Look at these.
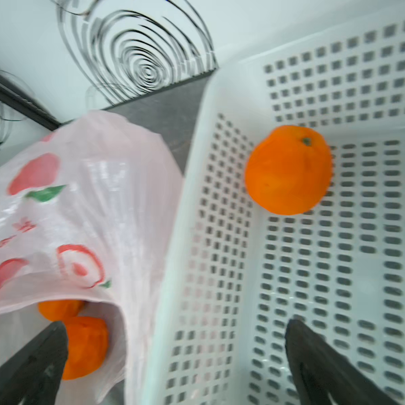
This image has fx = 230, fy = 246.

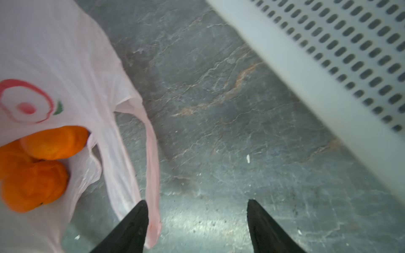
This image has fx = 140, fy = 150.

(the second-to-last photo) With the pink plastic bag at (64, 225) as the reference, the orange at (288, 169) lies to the right in the picture.
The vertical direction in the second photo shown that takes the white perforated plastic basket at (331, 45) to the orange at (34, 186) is down.
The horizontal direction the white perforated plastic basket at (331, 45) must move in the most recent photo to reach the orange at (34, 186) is left.
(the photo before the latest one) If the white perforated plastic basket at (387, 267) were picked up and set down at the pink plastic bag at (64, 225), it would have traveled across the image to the left.
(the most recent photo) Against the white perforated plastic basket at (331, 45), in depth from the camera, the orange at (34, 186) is farther.
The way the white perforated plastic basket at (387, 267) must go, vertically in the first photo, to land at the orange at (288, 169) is up.
